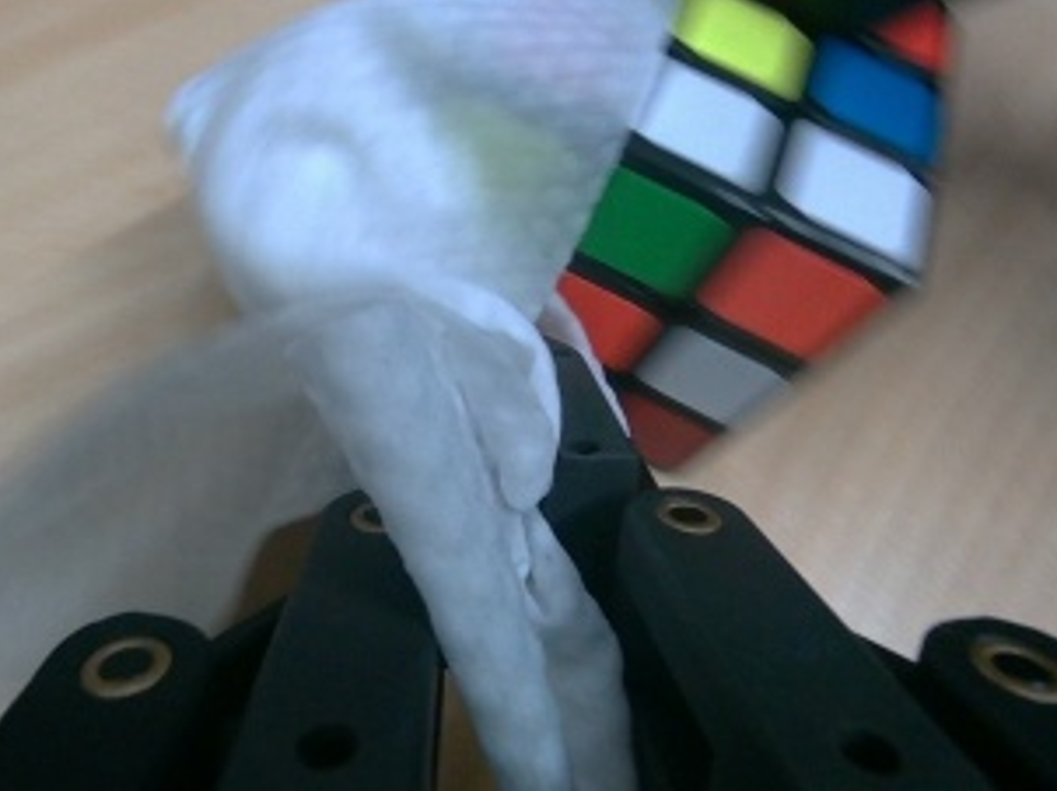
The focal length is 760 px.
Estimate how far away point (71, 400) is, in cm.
11.6
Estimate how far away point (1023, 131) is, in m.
0.192
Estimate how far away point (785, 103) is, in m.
0.076
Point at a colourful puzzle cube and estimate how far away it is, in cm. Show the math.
Pixel: (757, 239)
Endpoints: (622, 162), (913, 282)
Size in the image = √((913 − 622)² + (282 − 162)²) = 315 px
True size ≈ 3.3 cm
Distance = focal length × true size / size in the image = 760 × 3.3 / 315 = 8.0 cm
